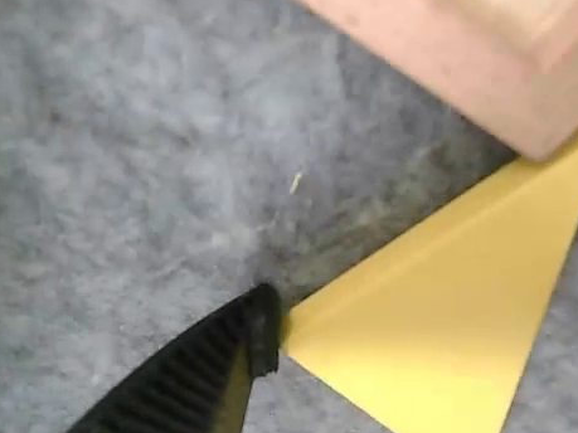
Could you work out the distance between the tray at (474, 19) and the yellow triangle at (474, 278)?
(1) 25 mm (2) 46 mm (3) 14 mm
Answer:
2
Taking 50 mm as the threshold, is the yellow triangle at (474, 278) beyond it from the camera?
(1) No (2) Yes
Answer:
2
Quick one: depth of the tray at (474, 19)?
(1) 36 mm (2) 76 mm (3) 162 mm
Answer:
2
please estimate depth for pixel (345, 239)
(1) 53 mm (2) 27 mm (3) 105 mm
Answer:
3
